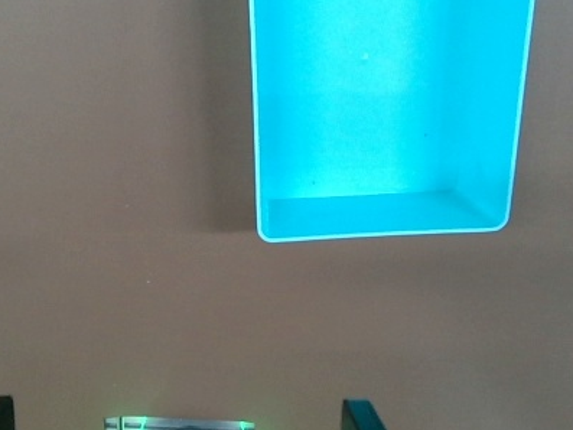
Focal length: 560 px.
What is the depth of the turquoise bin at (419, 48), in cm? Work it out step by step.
Physical size ≈ 25.6 cm
Opposite edges: (251, 53), (527, 45)
Size in pixels = √((527 − 251)² + (53 − 45)²) = 276 px
Distance from the camera = focal length × physical size ÷ size in pixels = 560 × 25.6 ÷ 276 = 51.9 cm
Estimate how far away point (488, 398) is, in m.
0.72
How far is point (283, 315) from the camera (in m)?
0.68
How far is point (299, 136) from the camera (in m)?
0.61
